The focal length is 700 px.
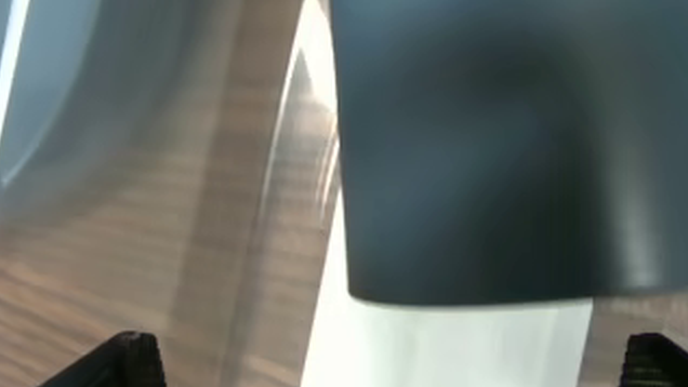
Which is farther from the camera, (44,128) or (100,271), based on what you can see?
(100,271)

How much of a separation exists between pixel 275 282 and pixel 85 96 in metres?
0.078

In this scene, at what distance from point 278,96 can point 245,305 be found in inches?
2.46

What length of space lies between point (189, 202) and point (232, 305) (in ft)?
0.112

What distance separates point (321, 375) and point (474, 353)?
0.145ft

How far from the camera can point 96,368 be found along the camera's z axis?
84mm

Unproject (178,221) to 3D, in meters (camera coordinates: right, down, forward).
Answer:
(-0.051, 0.008, 0.221)

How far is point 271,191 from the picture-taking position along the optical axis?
207 millimetres

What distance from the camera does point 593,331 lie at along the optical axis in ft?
0.586

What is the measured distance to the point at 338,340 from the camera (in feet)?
0.662

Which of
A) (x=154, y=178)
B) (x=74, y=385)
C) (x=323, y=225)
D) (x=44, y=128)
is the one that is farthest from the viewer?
(x=154, y=178)

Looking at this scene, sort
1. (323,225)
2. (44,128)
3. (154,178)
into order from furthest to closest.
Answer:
(154,178), (323,225), (44,128)

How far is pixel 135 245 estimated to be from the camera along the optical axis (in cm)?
22.7

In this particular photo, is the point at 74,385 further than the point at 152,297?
No

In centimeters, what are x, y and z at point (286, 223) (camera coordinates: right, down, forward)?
(-1.6, 0.8, 20.5)

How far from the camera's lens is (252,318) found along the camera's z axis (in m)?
0.212

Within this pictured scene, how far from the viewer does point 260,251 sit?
21.0cm

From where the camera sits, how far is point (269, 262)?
0.209 meters

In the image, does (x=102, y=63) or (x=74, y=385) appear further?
(x=102, y=63)

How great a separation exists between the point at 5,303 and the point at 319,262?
0.380 ft

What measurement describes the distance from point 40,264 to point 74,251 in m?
0.015

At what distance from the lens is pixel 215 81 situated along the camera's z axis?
0.214 m

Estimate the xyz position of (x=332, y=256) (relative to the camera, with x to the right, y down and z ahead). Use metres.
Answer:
(-0.003, 0.017, 0.201)
